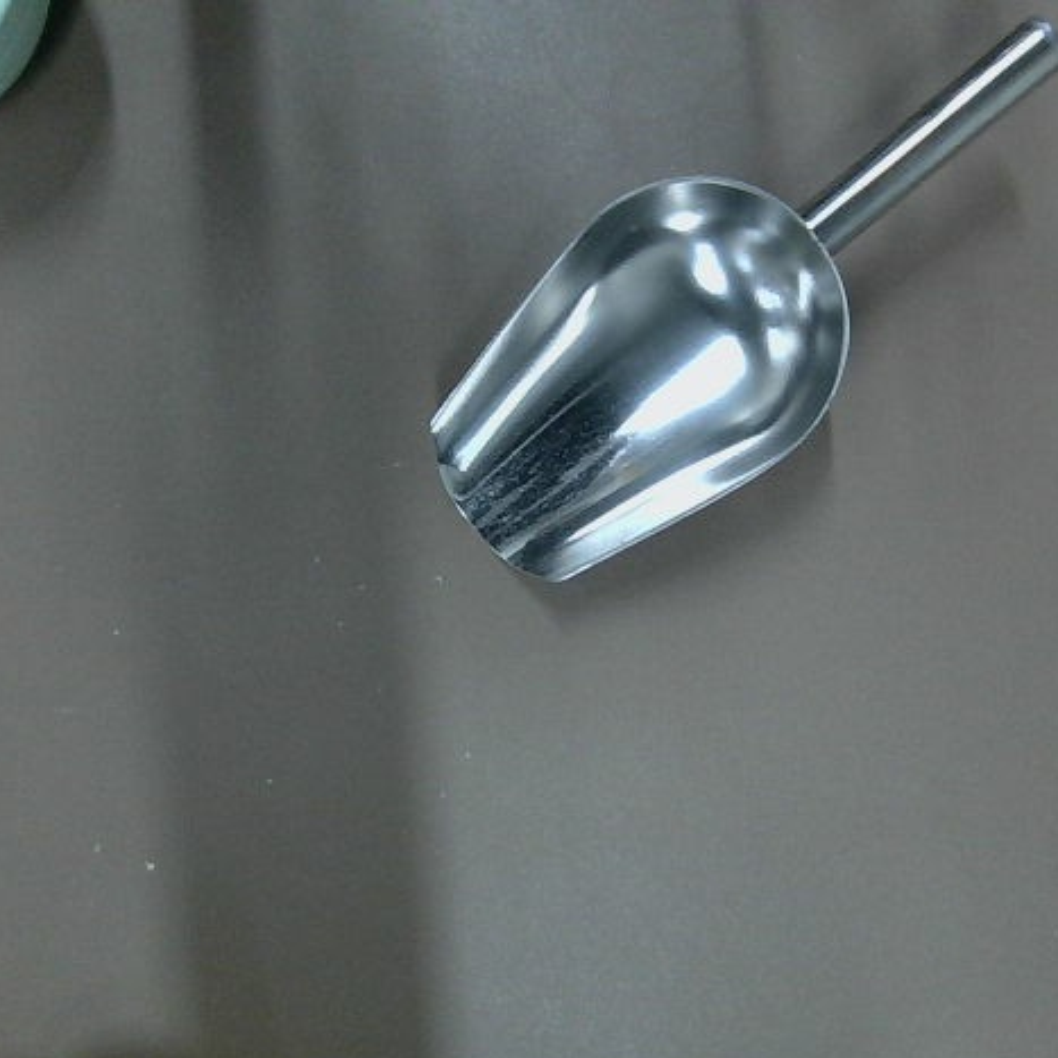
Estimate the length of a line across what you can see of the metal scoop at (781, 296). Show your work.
Real span ≈ 7.9 cm
Edges: (666, 181), (844, 359)
Apparent span = √((844 − 666)² + (359 − 181)²) = 252 px
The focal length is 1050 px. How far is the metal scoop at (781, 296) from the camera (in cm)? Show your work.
Depth = focal length × real span ÷ apparent span = 1050 × 7.9 ÷ 252 = 32.9 cm
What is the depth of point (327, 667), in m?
0.37
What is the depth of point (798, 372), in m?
0.34
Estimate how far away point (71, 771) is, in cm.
36.5
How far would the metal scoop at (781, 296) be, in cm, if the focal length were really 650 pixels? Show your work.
Depth = focal length × real span ÷ apparent span = 650 × 7.9 ÷ 252 = 20.4 cm
